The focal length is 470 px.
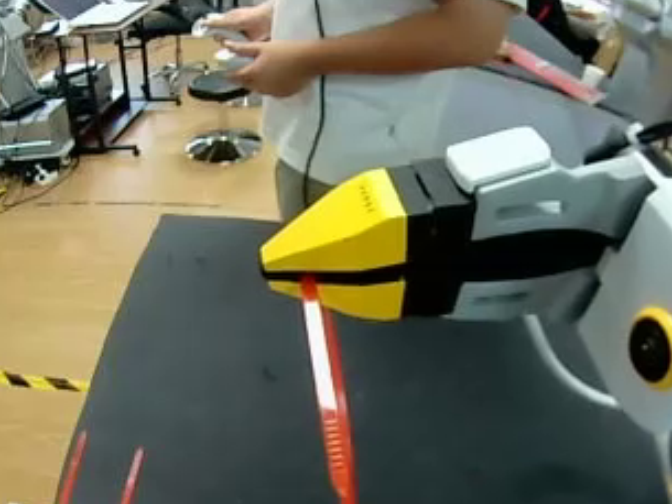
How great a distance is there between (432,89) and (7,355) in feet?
4.986

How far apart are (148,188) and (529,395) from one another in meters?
1.933

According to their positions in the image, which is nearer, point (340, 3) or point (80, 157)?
point (340, 3)

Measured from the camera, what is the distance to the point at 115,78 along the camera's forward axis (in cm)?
281.1

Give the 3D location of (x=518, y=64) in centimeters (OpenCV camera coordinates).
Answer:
(61.8, -69.9, 148.0)

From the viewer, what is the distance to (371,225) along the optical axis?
13.8 cm

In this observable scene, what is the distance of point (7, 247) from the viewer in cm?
169.1

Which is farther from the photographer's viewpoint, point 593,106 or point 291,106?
point 593,106

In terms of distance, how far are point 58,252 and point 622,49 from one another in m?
2.662

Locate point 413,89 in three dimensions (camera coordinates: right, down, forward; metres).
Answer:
(0.108, -0.246, 0.656)

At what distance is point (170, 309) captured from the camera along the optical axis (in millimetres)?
534

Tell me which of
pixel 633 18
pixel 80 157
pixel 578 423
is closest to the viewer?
pixel 578 423

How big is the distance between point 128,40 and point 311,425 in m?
3.499

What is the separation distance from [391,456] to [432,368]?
122 millimetres

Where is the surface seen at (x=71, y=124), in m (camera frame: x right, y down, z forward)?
(-1.353, -0.752, 2.118)

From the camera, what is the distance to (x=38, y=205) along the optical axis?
1.906 metres

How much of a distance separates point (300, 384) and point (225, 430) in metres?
0.094

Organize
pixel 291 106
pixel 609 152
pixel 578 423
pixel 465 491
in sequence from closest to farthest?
1. pixel 609 152
2. pixel 465 491
3. pixel 578 423
4. pixel 291 106

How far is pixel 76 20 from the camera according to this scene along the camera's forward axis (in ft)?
5.589

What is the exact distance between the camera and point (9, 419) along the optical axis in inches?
44.59

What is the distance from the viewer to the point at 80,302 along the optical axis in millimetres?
1498

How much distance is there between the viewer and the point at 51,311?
1.457m

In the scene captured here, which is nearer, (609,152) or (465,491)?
(609,152)
